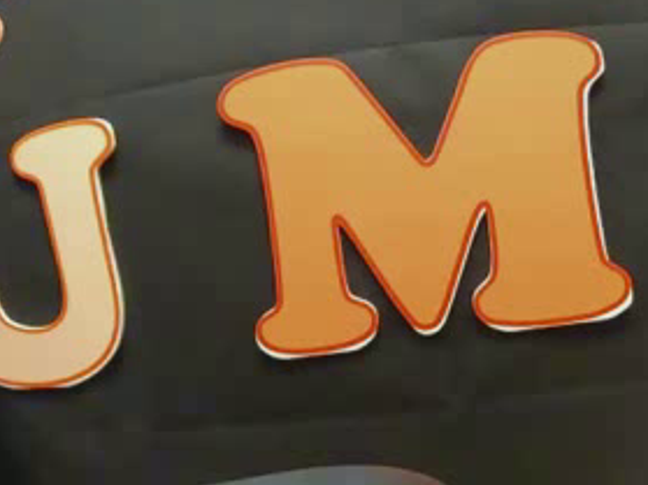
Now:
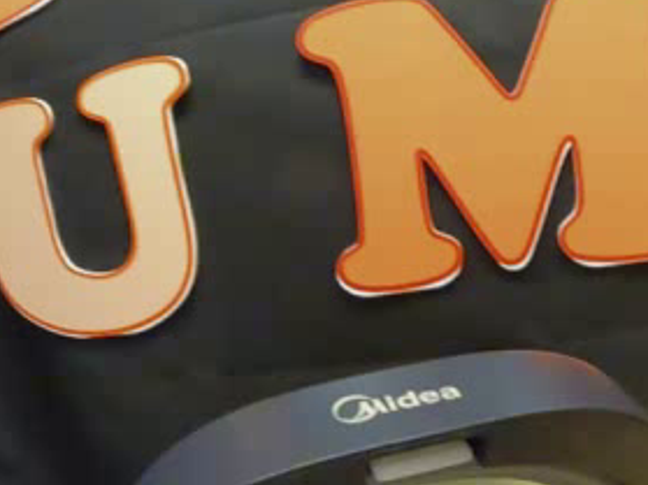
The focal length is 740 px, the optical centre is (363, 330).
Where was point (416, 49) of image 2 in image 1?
[335, 115]
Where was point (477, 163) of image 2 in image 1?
[392, 229]
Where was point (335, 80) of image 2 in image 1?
[255, 145]
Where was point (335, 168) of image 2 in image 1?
[255, 232]
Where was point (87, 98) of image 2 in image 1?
[19, 157]
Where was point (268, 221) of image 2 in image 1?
[192, 281]
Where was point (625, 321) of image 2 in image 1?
[538, 383]
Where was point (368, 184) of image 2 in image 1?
[285, 249]
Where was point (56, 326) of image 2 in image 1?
out of view
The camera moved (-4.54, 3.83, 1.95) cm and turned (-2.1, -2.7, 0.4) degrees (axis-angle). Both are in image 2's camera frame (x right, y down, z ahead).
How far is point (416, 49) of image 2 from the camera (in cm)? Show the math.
In image 1: (335, 115)
Lens distortion: too large to triangulate
Depth ~ 62.9 cm
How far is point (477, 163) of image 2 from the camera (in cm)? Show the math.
In image 1: (392, 229)
Lens distortion: too large to triangulate
Depth ~ 64.8 cm
